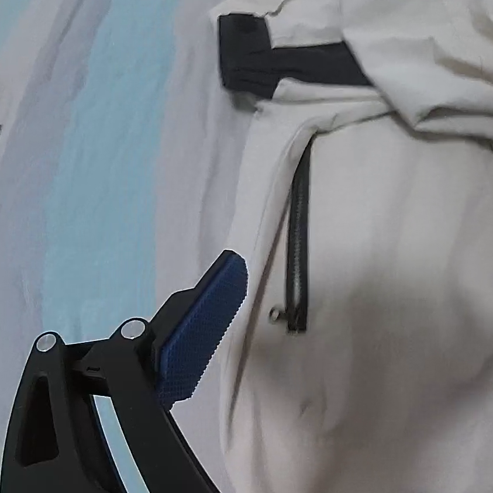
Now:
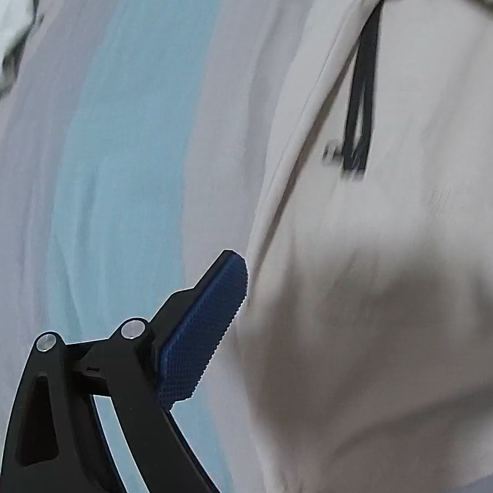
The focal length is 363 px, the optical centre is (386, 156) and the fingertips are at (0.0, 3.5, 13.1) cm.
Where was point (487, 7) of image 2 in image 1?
[416, 134]
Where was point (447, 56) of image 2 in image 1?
[375, 204]
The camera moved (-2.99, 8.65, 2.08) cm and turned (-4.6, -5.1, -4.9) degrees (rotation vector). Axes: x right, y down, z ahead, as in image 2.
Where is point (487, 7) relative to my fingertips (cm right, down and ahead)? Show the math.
Match in image 1: (416, 134)
Lens distortion: too large to triangulate
Estimated depth ~ 28.0 cm
Right of the camera ~ 8.6 cm
Down from the camera ~ -12.6 cm
From the fingertips = (right, down, depth) - fingertips = (8.6, -12.6, 28.0) - (0.0, 3.5, 13.1) = (8.6, -16.1, 14.9) cm
Between the fingers? no
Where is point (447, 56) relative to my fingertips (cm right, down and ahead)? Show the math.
Match in image 1: (375, 204)
Lens distortion: small
Without the rotation = (375, 204) rotated by (4.6, 5.1, 4.9) degrees = (404, 175)
Disparity in y = 175 - 56 = 119 px
Pixels from centre = 175 - 156 = 19 px
Depth = (focal length * move down - pixels from centre * move ahead) / disparity = (363 * 8.65 - 19 * 2.08) / 119 = (3139.95 - 39.52) / 119 = 3100.43 / 119 = 26.1 cm
Right of the camera ~ 4.6 cm
Down from the camera ~ -7.5 cm
From the fingertips = (right, down, depth) - fingertips = (4.6, -7.5, 26.1) - (0.0, 3.5, 13.1) = (4.6, -11.0, 13.0) cm
Between the fingers? no
